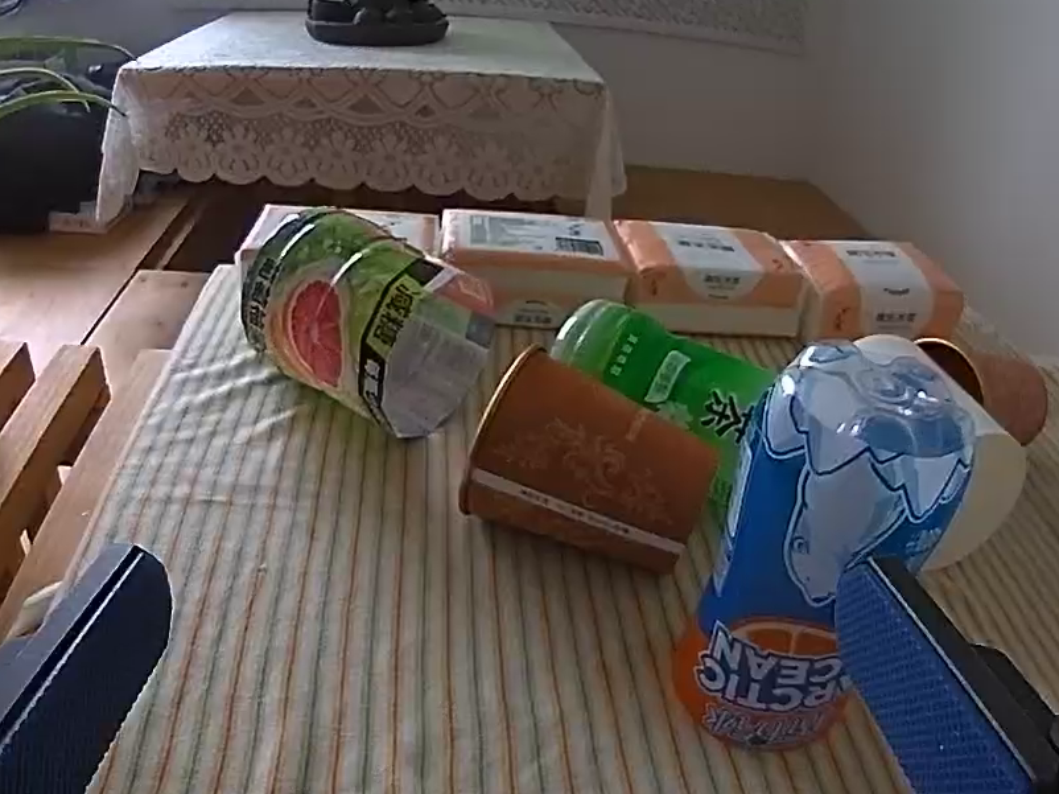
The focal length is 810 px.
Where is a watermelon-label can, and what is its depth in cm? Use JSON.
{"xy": [361, 316], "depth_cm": 34.2}
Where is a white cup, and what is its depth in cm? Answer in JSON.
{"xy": [990, 469], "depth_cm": 29.1}
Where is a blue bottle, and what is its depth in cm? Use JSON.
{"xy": [818, 535], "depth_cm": 19.6}
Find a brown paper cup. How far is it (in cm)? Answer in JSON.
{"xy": [586, 463], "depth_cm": 28.5}
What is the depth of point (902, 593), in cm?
9.4
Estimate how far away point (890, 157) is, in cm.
157.5
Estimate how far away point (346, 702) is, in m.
0.241
